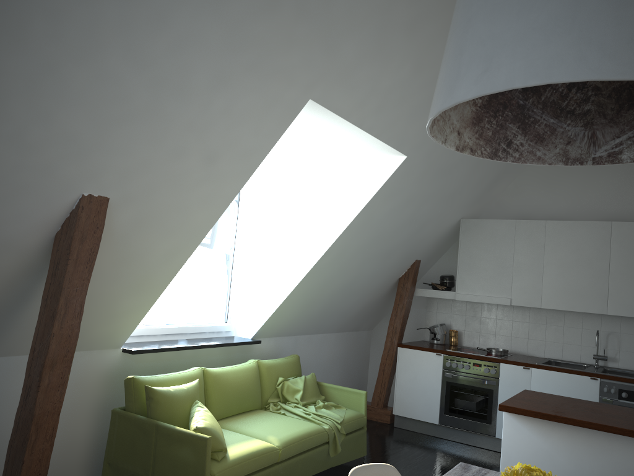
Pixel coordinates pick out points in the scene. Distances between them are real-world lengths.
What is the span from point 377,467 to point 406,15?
2.43 metres

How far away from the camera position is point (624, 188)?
226 inches

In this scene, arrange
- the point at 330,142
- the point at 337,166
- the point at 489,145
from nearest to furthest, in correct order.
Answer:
the point at 489,145 → the point at 330,142 → the point at 337,166

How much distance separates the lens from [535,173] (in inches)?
245

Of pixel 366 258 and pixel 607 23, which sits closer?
pixel 607 23

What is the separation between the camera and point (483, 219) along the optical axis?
648 cm

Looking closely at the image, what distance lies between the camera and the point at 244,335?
507cm

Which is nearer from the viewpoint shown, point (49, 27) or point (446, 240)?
point (49, 27)

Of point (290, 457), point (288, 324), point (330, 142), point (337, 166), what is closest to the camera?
point (290, 457)

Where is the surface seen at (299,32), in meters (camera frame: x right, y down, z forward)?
(-0.09, -1.04, 2.78)

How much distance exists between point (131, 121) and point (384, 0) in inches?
59.3

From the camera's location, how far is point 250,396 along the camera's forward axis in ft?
14.3

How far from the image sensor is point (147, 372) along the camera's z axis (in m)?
4.03

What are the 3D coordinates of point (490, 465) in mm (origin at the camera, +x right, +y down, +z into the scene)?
(1584, 2077, 5026)

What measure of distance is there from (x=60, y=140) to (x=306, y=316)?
11.3ft

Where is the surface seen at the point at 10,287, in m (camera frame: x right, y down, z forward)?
(-1.57, 0.25, 2.80)

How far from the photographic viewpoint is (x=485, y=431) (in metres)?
5.50

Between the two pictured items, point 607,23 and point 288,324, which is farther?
point 288,324

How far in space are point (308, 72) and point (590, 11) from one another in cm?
214

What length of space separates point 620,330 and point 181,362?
4.36m

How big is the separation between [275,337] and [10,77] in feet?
12.2

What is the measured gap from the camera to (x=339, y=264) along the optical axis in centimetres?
505

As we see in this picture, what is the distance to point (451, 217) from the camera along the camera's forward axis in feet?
19.6
